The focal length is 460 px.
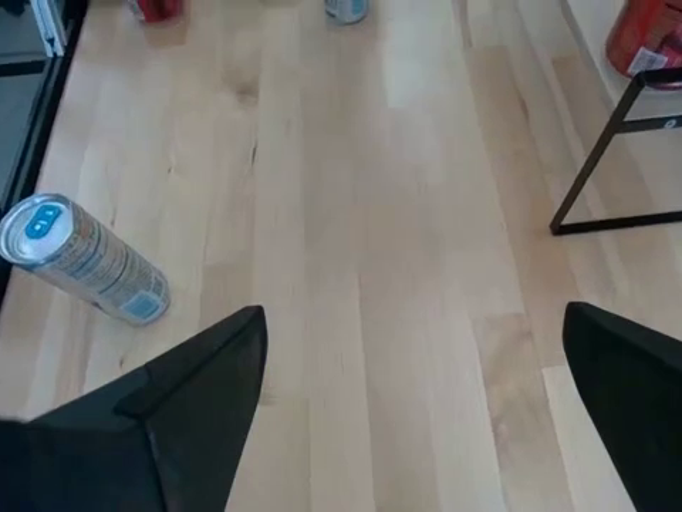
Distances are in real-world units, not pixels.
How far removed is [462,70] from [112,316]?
0.432 meters

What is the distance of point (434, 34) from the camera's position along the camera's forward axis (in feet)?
1.779

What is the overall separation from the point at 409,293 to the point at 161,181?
0.280 metres

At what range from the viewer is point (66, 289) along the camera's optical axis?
0.329 m

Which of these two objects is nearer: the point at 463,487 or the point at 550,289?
the point at 463,487

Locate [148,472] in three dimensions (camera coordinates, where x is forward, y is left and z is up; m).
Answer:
(0.062, 0.025, -0.029)

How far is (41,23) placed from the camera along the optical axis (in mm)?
574

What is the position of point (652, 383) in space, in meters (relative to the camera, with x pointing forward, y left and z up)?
(0.074, -0.053, -0.022)

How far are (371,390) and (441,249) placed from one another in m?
0.140

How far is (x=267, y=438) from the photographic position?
36.2cm

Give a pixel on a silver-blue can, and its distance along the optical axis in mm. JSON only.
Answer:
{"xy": [85, 263], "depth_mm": 320}

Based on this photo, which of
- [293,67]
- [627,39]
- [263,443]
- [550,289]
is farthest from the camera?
[293,67]

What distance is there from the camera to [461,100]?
493mm

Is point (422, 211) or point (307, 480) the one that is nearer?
point (307, 480)

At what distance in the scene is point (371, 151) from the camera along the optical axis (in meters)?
0.474

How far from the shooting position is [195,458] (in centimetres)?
7.5

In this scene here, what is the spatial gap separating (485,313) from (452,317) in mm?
28

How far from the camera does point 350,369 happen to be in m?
0.379
